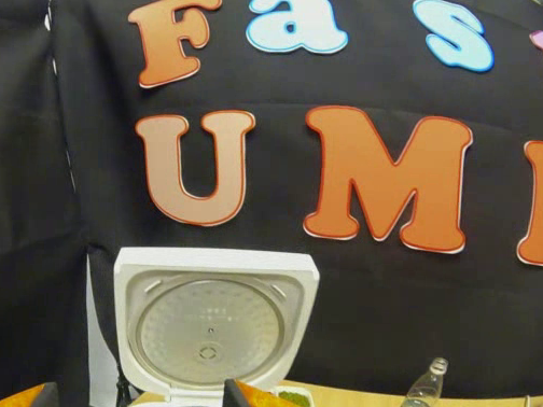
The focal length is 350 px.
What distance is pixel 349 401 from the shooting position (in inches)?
26.16

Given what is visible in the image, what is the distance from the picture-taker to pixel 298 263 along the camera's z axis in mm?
379

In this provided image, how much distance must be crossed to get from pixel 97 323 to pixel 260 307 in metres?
0.832

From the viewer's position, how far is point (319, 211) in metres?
0.748

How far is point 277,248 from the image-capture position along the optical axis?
78.0cm

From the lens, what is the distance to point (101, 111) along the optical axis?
891mm

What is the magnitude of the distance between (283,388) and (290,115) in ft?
2.218

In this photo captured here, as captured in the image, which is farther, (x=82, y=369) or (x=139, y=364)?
(x=82, y=369)

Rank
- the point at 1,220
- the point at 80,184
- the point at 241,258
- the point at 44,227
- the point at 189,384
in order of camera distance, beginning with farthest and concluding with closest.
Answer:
the point at 80,184 > the point at 44,227 > the point at 1,220 > the point at 189,384 > the point at 241,258

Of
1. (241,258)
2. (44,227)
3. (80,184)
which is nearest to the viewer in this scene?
(241,258)

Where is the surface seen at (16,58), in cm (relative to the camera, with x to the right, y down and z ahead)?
(-66.0, -52.0, 71.5)

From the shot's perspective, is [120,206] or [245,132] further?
[120,206]

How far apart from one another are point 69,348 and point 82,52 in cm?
108.9

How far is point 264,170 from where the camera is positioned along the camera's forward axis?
2.535ft

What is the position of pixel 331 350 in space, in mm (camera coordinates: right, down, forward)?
(171, 379, 758)

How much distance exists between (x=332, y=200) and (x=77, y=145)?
0.721 meters

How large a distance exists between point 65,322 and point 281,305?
0.792 m

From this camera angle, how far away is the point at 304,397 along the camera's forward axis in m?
0.645

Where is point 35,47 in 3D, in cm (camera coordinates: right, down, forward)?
(-65.9, -60.1, 79.7)

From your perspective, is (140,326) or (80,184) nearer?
(140,326)

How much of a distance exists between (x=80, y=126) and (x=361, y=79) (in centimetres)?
77.8

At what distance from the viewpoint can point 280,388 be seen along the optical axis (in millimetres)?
680

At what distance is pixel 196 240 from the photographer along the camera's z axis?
0.839 m
